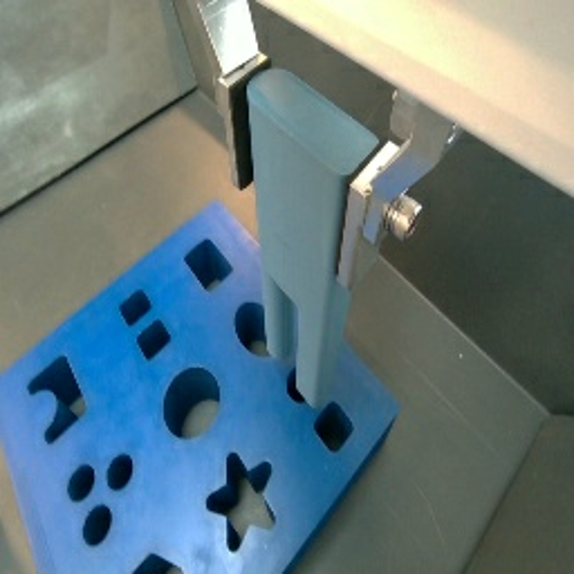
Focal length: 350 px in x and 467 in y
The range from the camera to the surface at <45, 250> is 0.414 m.
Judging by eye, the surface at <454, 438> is 0.294 m from the camera.
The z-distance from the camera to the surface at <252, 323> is 0.326 m.
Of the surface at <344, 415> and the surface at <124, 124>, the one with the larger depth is the surface at <124, 124>.
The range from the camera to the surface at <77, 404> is 0.323 m.
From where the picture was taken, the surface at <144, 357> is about 0.287 m away.
